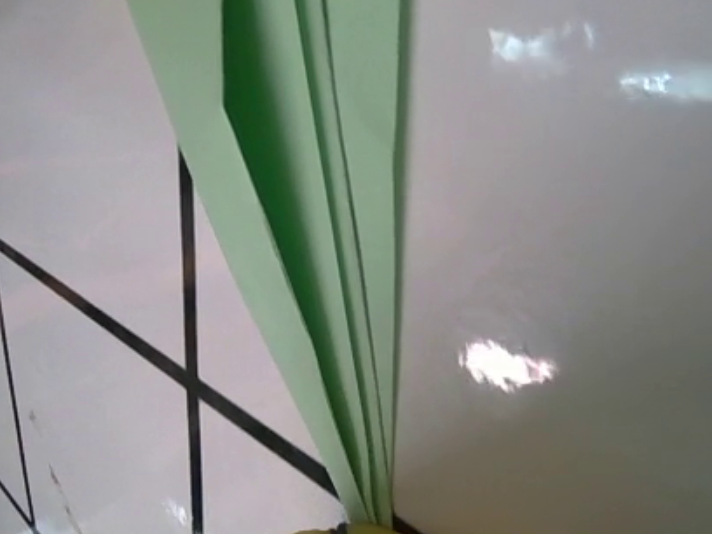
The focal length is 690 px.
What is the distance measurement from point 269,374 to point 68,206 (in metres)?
0.07

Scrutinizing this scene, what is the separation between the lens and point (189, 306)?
11.3 cm

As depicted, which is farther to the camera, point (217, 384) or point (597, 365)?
point (217, 384)

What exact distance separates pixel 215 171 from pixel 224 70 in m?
0.01

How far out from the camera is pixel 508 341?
0.229 feet

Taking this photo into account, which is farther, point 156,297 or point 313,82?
point 156,297

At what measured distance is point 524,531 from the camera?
0.07 meters

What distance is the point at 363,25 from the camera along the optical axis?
74 millimetres

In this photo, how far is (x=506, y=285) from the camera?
69mm

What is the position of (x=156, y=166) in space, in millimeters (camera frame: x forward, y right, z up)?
(112, -32, 16)

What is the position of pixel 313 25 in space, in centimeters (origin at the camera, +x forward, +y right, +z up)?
(7.9, -0.5, 2.7)

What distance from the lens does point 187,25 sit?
9.6cm

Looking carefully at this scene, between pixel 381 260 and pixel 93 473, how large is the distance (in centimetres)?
12.0

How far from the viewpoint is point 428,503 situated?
0.08 metres

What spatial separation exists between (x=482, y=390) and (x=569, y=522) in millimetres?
16

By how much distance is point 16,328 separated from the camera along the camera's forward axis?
183mm

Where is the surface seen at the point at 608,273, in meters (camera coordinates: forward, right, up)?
(0.061, 0.022, -0.001)

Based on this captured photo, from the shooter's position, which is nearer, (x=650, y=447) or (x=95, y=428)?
(x=650, y=447)

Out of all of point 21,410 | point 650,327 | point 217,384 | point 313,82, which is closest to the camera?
point 650,327

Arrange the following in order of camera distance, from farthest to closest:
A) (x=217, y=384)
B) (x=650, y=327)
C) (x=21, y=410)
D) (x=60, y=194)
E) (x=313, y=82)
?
(x=21, y=410) > (x=60, y=194) > (x=217, y=384) > (x=313, y=82) > (x=650, y=327)

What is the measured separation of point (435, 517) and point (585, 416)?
0.03 meters

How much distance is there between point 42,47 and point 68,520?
5.07 inches

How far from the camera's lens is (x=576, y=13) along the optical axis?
0.06 metres
